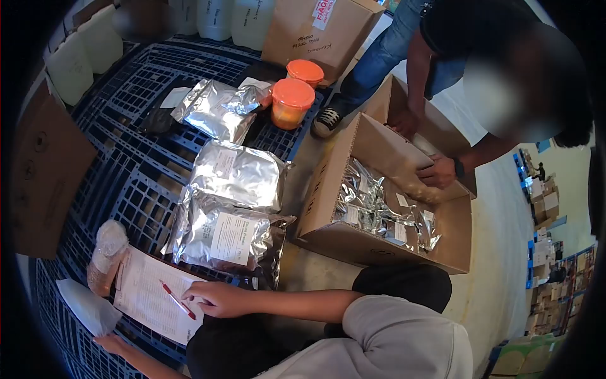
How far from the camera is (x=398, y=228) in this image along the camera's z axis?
1.798 feet

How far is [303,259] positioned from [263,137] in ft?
1.453

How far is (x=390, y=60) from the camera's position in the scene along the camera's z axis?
23.02 inches

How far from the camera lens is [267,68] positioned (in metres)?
0.748

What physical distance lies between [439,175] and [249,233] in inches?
20.71

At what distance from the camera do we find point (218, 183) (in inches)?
17.13

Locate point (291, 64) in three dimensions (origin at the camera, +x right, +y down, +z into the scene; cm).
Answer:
(-5.2, -44.7, 58.6)

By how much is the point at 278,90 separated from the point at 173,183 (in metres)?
0.513

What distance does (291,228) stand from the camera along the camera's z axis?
0.666 metres

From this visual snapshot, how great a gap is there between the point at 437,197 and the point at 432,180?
0.743 ft

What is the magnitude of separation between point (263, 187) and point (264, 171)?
1.56 inches

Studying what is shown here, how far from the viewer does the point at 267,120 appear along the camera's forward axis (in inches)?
24.68

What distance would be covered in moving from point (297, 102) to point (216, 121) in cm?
25.4

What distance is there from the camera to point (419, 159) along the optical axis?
50.8cm

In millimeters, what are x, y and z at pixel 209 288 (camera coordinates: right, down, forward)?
(-174, 174, 284)

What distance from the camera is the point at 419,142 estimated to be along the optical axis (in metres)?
0.775

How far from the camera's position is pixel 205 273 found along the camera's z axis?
0.428m

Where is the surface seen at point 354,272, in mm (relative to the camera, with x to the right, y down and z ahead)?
(184, 313, 689)
